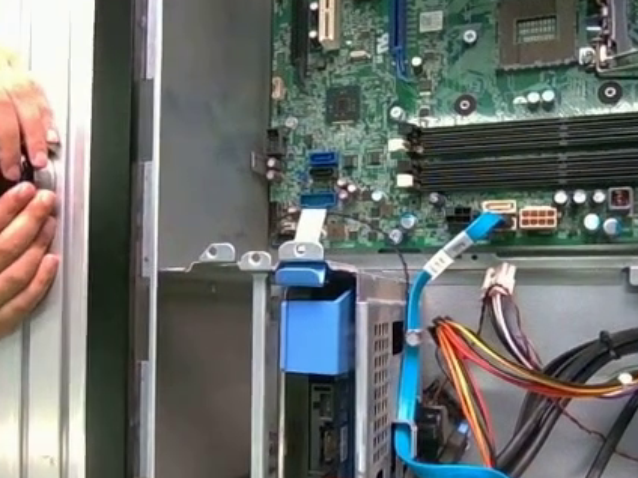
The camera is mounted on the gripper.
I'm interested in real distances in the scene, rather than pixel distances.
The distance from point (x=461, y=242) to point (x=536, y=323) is eighty-one millimetres.
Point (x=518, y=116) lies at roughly three hundred thirty-four millimetres from the camera.
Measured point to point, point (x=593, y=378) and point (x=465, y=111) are one hundred sixty-two millimetres apart.
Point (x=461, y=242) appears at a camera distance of two hundred eighty-eight millimetres.
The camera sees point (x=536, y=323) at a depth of three hundred twenty-nine millimetres.
